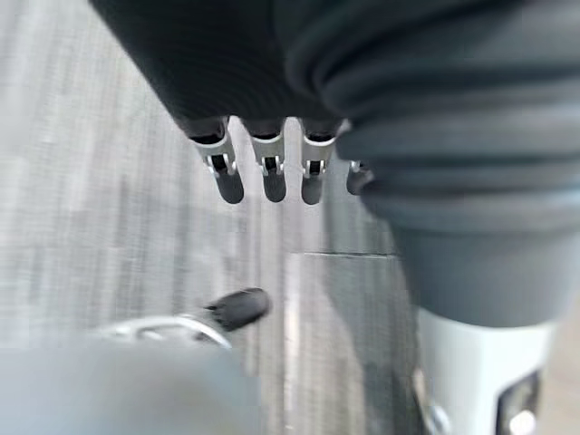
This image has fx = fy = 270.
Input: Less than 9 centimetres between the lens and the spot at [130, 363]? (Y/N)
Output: N
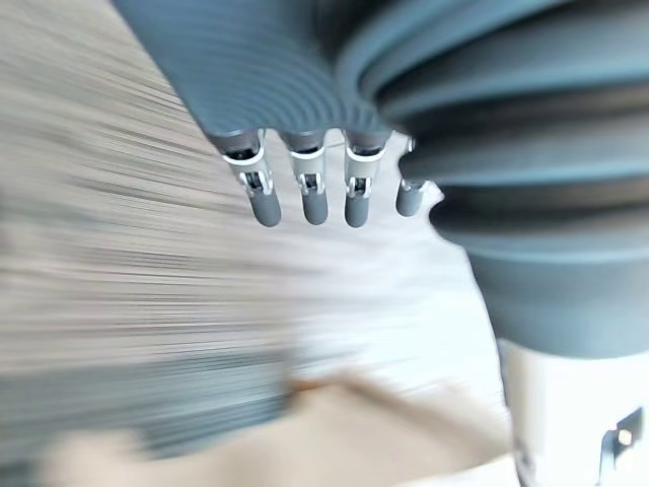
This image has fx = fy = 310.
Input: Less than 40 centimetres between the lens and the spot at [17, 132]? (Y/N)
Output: Y
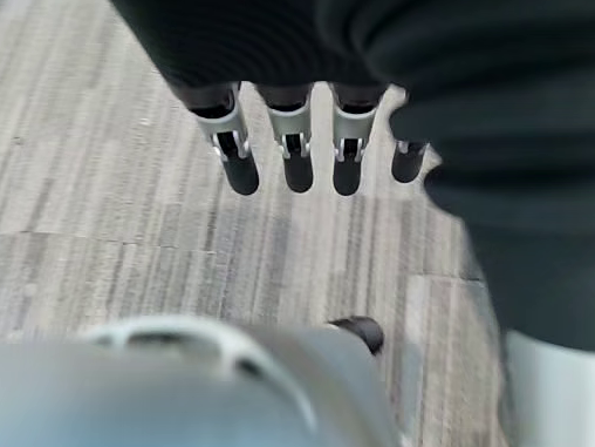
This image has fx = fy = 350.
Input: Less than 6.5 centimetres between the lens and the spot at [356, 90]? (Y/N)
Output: N
